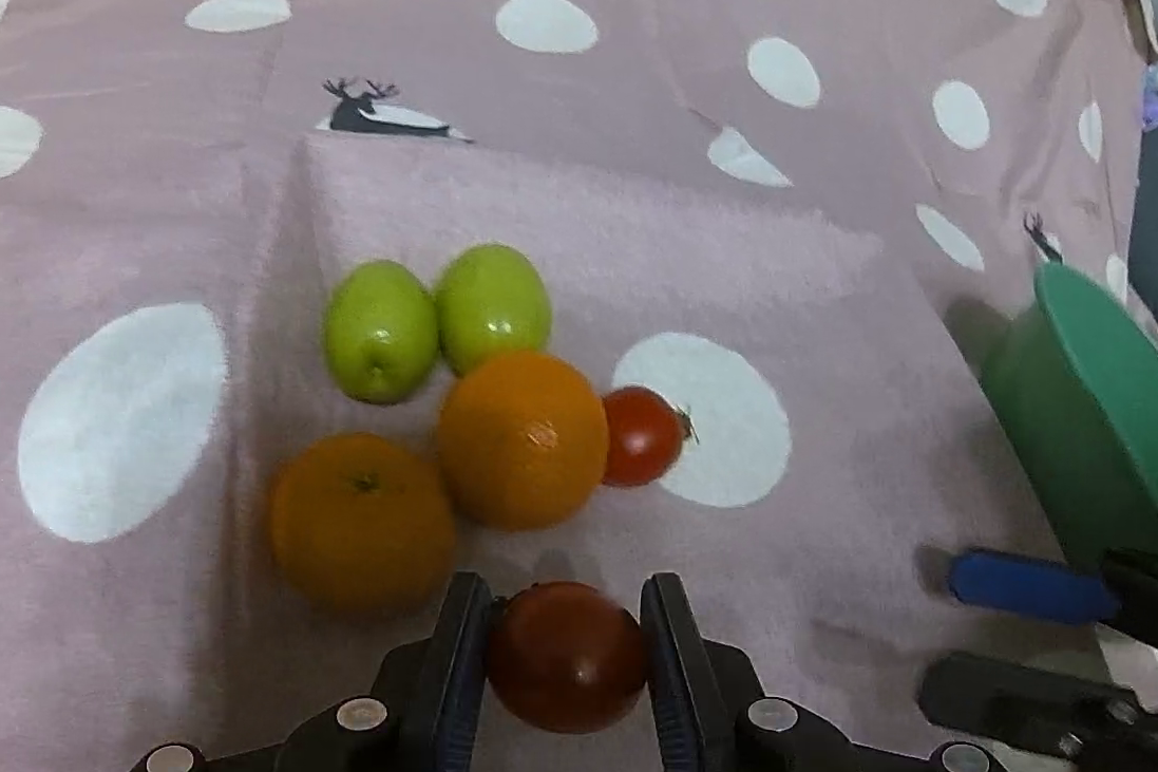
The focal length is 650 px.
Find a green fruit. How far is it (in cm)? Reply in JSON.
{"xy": [382, 319], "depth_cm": 17.0}
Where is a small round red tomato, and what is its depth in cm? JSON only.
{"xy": [646, 429], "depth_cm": 18.5}
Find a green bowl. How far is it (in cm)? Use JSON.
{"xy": [1121, 452], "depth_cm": 17.3}
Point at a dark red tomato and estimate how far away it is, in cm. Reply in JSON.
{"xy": [564, 658], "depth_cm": 10.2}
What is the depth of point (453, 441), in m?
0.15
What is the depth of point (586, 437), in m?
0.16
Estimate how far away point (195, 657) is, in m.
0.11
